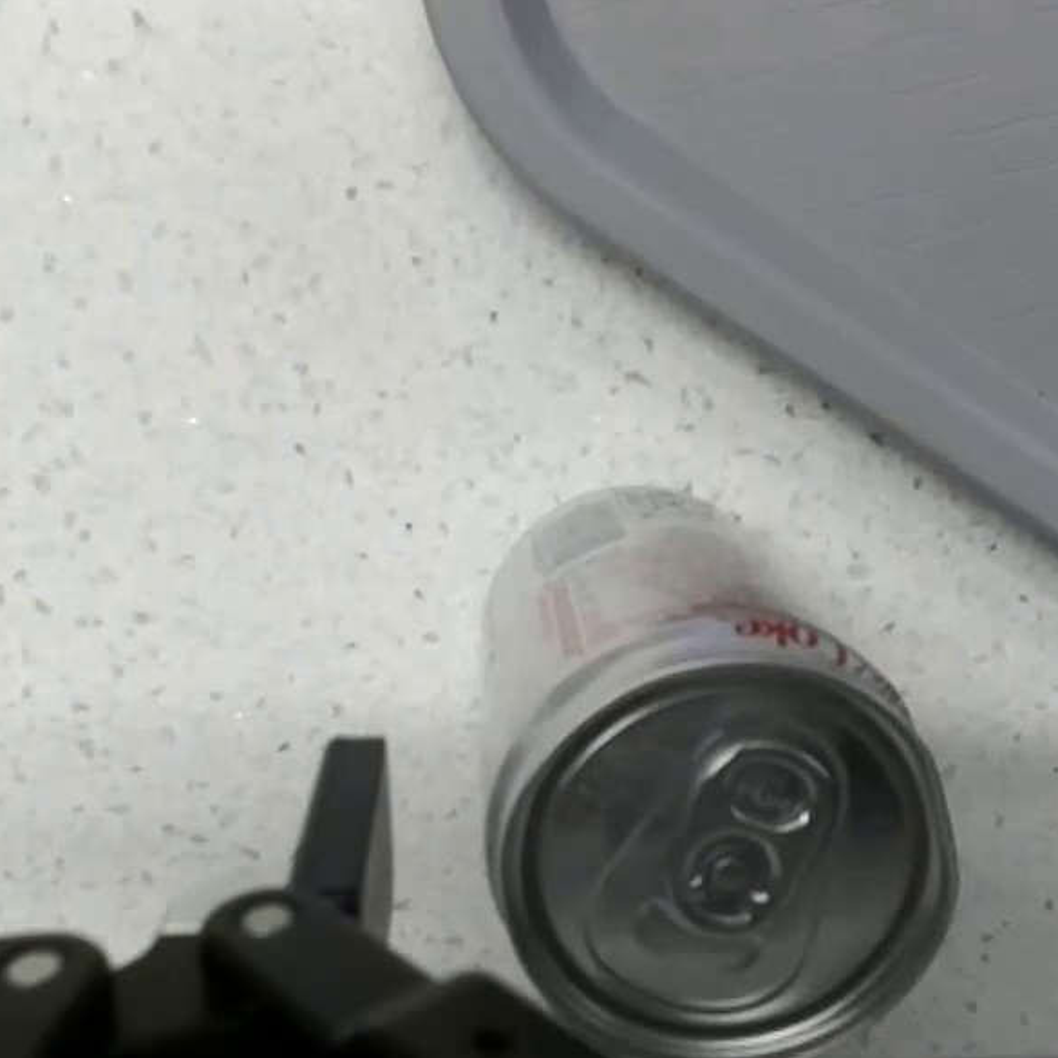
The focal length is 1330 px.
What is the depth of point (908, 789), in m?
0.159
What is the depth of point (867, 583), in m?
0.255
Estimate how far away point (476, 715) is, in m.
0.260
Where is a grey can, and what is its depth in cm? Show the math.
Pixel: (713, 805)
Edge pixels: (488, 781), (933, 768)
Size in the image = √((933 − 488)² + (781 − 768)²) = 445 px
Real size ≈ 5.3 cm
Distance from the camera = focal length × real size / size in the image = 1330 × 5.3 / 445 = 15.8 cm
